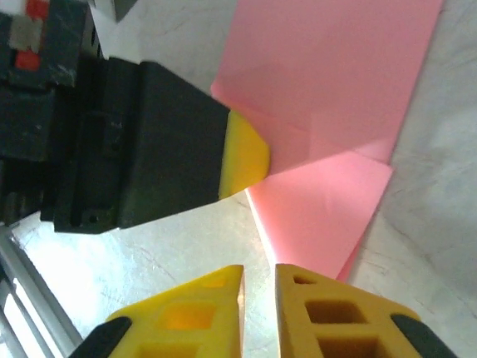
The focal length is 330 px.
in gripper-cam coordinates, is the pink paper sheet at <328, 41> an up move or a down move?
Answer: Needs to go up.
how much to nudge the hand left or right for the pink paper sheet at <328, 41>
I need it in centimetres.
Answer: It comes to 3.1 cm to the right.
what's the forward distance to the pink paper sheet at <328, 41> from the fingertips along the approach axis
I need it in centimetres.
Answer: 8.5 cm.
